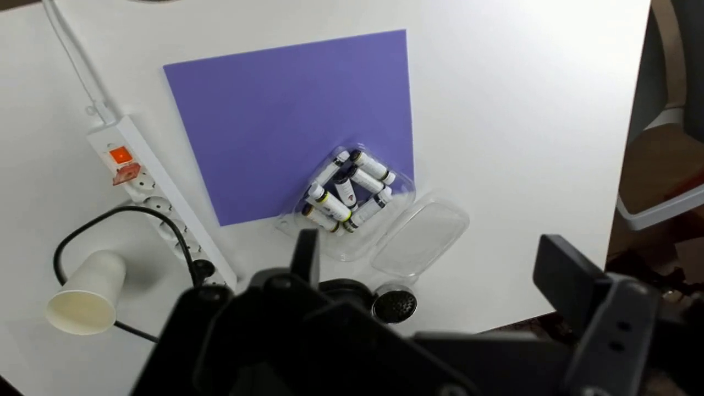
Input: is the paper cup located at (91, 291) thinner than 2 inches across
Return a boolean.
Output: false
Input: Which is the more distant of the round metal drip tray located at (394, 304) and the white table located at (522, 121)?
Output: the round metal drip tray
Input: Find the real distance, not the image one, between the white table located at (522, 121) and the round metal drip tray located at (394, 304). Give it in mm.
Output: approximately 408 millimeters
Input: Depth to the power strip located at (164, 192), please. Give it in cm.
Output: approximately 56.9 centimeters
